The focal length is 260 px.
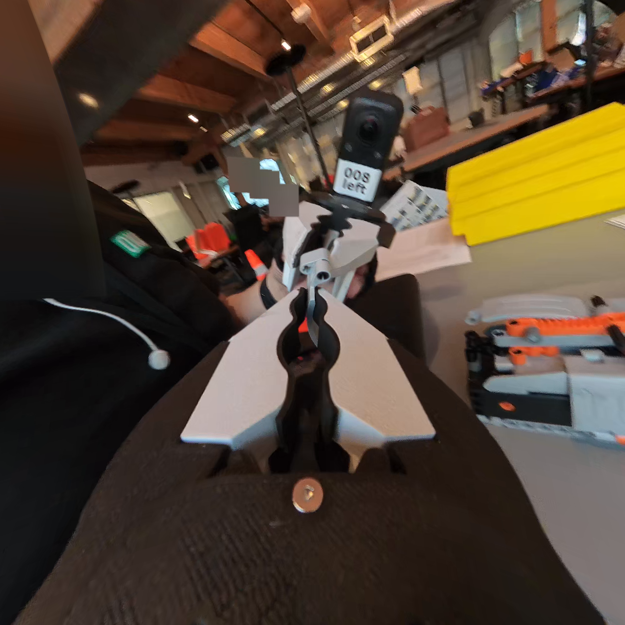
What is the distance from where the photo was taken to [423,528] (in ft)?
0.150

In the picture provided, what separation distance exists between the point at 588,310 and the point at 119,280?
1.083 feet

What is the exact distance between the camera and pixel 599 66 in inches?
103.58

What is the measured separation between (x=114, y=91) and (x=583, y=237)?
4.253m

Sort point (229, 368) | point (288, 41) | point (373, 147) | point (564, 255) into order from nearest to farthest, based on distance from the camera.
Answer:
point (229, 368) < point (373, 147) < point (564, 255) < point (288, 41)

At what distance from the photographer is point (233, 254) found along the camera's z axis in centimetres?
284.9

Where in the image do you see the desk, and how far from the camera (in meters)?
(507,277), 0.318 meters

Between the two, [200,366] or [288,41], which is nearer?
[200,366]

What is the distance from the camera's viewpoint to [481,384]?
6.72 inches

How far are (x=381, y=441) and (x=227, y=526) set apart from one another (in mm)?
37

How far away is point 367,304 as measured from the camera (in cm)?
35.6

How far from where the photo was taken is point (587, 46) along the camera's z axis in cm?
202.3

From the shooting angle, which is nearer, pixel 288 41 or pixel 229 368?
pixel 229 368

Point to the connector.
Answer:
[316,267]

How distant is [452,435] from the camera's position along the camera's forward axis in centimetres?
6.5

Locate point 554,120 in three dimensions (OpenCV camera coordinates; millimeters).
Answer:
(3236, -2558, 3502)

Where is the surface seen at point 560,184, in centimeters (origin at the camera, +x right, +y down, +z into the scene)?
(32.9, -16.9, 34.7)

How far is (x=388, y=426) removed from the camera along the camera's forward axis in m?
0.066

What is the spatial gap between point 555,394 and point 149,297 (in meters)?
0.298
